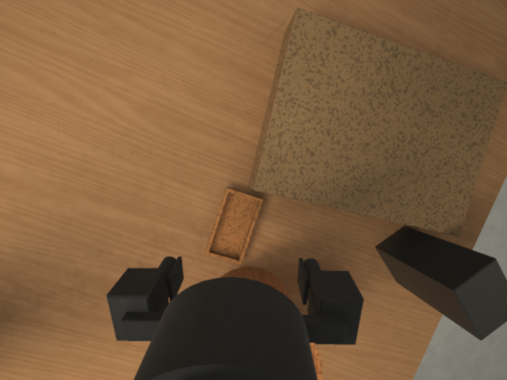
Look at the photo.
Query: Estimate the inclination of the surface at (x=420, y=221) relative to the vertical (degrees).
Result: about 90 degrees
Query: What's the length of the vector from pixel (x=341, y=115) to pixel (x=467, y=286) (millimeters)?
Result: about 178 millimetres
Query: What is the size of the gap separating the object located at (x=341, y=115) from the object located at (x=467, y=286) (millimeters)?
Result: about 5 millimetres
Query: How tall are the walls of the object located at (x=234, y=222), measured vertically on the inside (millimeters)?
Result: about 8 millimetres
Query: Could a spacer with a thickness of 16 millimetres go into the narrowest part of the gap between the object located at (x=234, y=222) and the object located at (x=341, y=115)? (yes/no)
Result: no
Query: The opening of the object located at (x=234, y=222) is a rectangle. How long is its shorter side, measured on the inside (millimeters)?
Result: about 35 millimetres
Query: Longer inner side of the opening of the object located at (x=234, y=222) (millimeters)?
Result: about 69 millimetres
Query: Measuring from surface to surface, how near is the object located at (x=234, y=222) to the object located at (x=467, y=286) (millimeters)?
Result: about 153 millimetres
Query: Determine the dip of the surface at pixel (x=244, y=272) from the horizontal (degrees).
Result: about 89 degrees
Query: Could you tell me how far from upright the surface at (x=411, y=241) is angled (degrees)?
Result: about 0 degrees
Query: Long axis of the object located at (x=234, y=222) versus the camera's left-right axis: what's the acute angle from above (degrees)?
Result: about 71 degrees
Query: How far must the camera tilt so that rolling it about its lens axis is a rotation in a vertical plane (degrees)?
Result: about 80 degrees
